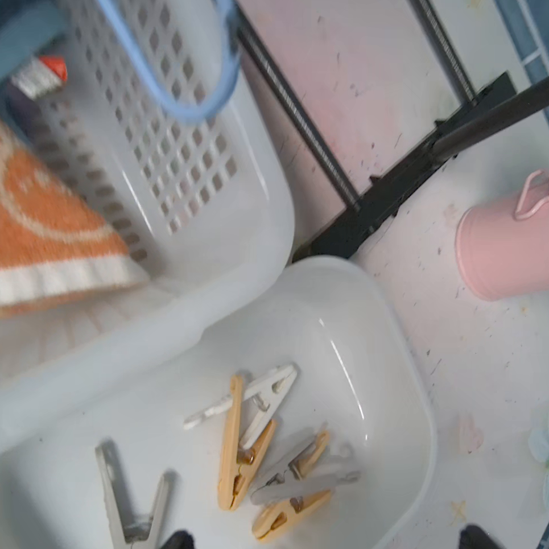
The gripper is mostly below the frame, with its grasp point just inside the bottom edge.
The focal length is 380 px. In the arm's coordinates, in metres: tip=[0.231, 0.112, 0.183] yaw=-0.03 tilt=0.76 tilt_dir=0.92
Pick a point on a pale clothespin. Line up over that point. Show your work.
Pale clothespin: at (241, 461)
Where the gripper would land: (192, 445)
Offset right in the image: about 0.029 m
Offset up in the image: about -0.010 m
Image right, in the arm's axes = (cos(yaw), sin(yaw)) = (cos(-0.03), sin(-0.03)) = (1.000, -0.030)
Image up, in the arm's axes = (-sin(yaw), cos(yaw)) = (0.030, 1.000)
Move = offset right * image right + offset up * image up = 0.029 * (1.000, -0.030) + (-0.010) * (0.030, 1.000) = (0.029, -0.011) m
Goal = tip + move = (0.231, 0.112) + (0.029, -0.011) = (0.260, 0.101) m
Distance to move = sqrt(0.029^2 + (-0.011)^2) = 0.031 m
Already lined up (within 0.02 m)? 0.031 >= 0.02, so no
